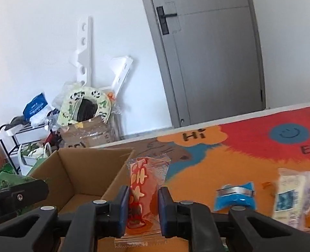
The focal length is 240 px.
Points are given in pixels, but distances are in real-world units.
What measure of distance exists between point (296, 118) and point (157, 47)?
150.2cm

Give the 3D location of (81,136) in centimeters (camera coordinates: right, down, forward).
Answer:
(-56.3, 7.4, 178.7)

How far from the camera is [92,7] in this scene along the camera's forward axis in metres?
1.715

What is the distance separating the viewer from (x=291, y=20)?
3.859ft

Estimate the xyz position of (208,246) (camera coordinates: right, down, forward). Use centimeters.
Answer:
(1.6, 3.5, 6.4)

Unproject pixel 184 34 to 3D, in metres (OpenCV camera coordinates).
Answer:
(0.235, -0.720, 1.808)

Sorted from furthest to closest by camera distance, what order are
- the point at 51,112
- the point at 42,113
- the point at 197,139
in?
the point at 42,113 > the point at 51,112 > the point at 197,139

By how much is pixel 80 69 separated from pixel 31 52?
537 millimetres

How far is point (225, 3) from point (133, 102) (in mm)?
1132

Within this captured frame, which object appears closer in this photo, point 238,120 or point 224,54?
point 238,120

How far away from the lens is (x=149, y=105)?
203.5cm

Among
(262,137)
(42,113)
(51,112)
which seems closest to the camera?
(262,137)

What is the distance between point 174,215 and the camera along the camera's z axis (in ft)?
0.315

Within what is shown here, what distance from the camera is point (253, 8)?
1.676 metres

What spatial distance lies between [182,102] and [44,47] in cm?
128.2

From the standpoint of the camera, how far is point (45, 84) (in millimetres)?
1966

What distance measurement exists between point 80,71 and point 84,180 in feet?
5.260

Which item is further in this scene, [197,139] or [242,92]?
[242,92]

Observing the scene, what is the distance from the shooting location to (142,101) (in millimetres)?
2021

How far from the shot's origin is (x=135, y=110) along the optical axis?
2.054 meters

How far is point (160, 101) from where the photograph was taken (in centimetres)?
202.1

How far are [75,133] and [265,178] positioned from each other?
5.300ft

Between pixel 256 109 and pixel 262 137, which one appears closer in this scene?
pixel 262 137
